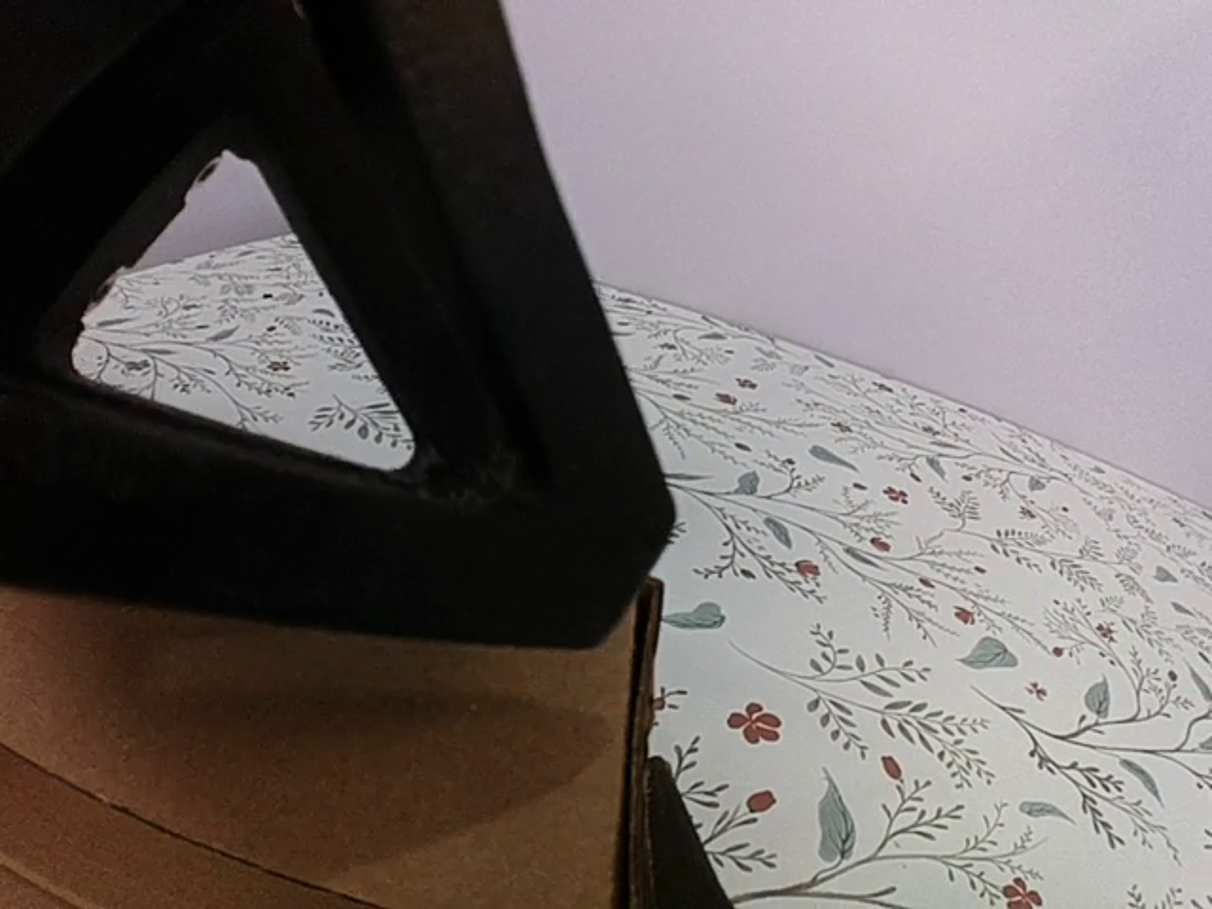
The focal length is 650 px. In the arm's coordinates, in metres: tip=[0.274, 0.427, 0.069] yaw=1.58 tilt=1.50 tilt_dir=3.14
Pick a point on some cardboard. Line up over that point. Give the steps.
Cardboard: at (262, 790)
Spot straight below the gripper: below the image
Offset right in the image ≈ -0.048 m
Offset up in the image ≈ -0.019 m (as if seen from straight overhead; perspective puts the point's pixel above the landing spot)
Image right, in the arm's axes = (cos(yaw), sin(yaw)) = (cos(1.58), sin(1.58)) = (-0.009, 1.000)
Image up, in the arm's axes = (-sin(yaw), cos(yaw)) = (-1.000, -0.009)
Move = offset right · image right + offset up · image up = -0.048 · (-0.009, 1.000) + (-0.019) · (-1.000, -0.009) = (0.019, -0.048) m
New position = tip + move = (0.274, 0.427) + (0.019, -0.048) = (0.293, 0.379) m
Distance to move = √(0.019² + (-0.048)²) = 0.052 m
Already lined up (within 0.02 m)? 0.052 ≥ 0.02, so no
